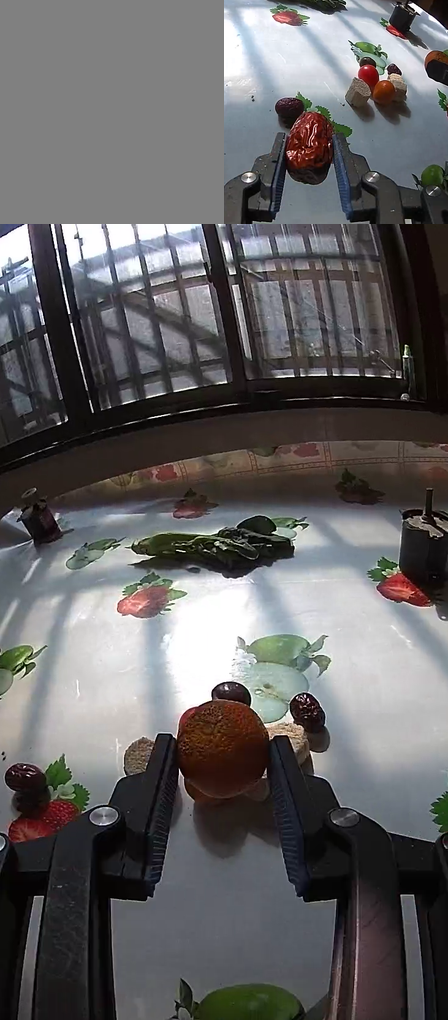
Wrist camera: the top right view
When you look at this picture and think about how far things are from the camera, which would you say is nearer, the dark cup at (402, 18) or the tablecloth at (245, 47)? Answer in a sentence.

The nearer to the camera, of the dark cup at (402, 18) and the tablecloth at (245, 47), is the tablecloth.

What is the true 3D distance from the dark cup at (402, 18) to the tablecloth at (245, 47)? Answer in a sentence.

The 3D distance between the dark cup at (402, 18) and the tablecloth at (245, 47) comes to 37.0 centimeters.

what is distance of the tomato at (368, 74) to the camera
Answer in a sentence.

The camera sees the tomato at (368, 74) at a depth of 27.4 centimeters.

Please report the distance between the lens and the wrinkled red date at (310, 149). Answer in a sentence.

The range from the camera to the wrinkled red date at (310, 149) is 10.1 centimeters.

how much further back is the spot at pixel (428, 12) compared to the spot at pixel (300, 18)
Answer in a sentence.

The extra depth of the spot at pixel (428, 12) over the spot at pixel (300, 18) is 84.6 centimeters.

